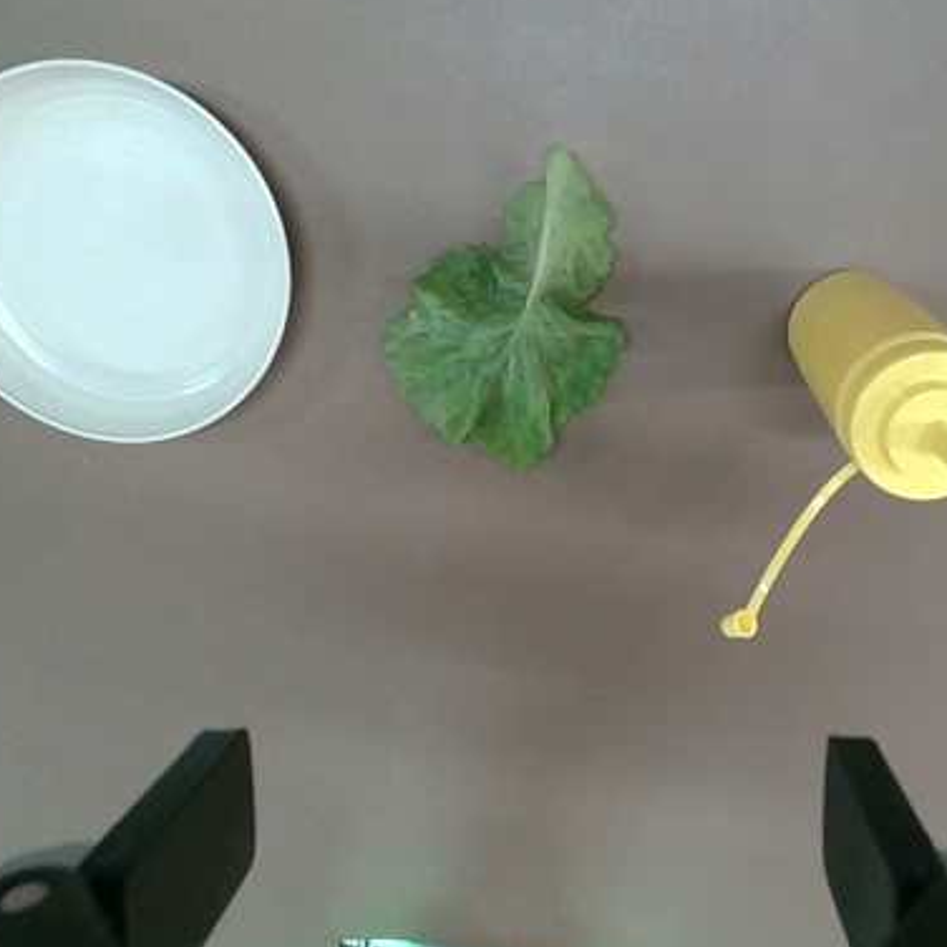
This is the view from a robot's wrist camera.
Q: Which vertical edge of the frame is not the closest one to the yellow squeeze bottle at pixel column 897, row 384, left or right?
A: Left
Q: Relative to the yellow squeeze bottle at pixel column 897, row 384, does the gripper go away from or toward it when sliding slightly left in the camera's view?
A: Away from
